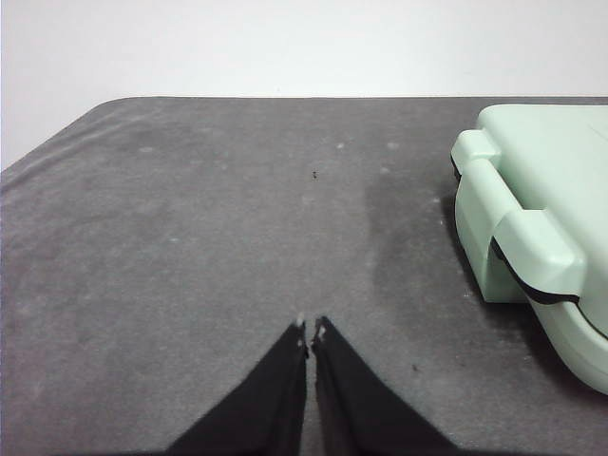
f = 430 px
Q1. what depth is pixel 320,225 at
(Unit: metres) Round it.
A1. About 0.38 m.

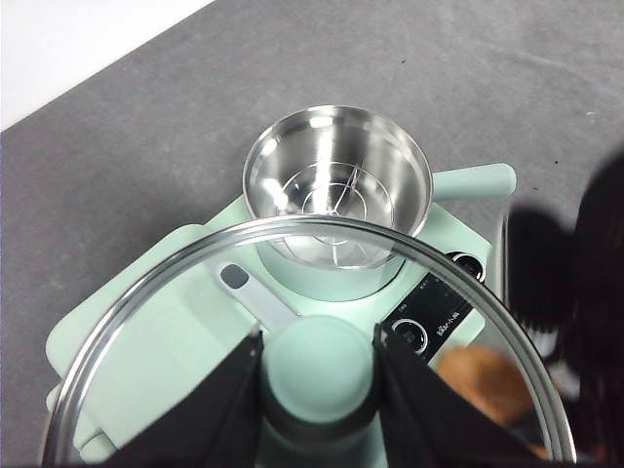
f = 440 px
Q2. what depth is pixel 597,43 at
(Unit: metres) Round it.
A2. About 0.65 m.

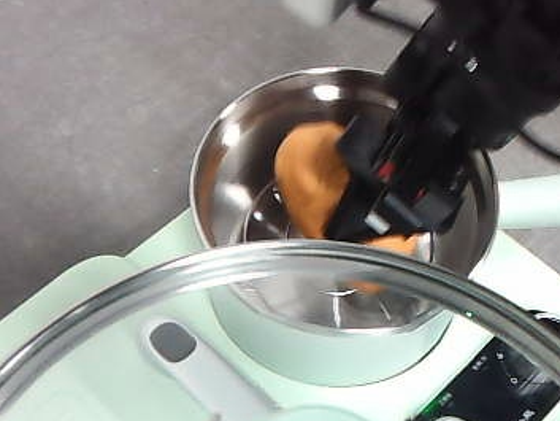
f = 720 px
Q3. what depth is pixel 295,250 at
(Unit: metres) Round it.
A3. About 0.18 m.

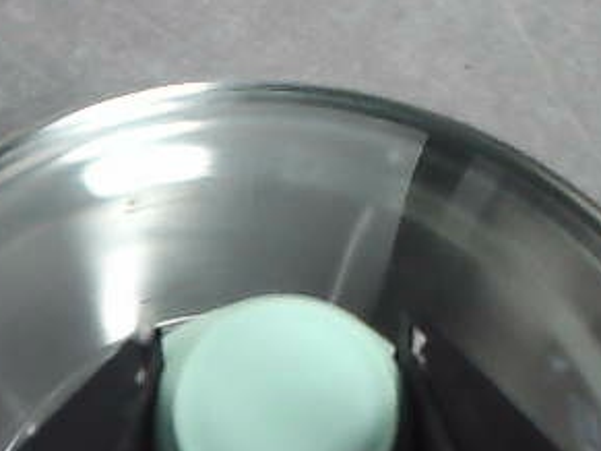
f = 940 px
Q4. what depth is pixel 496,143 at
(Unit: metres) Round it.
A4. About 0.18 m.

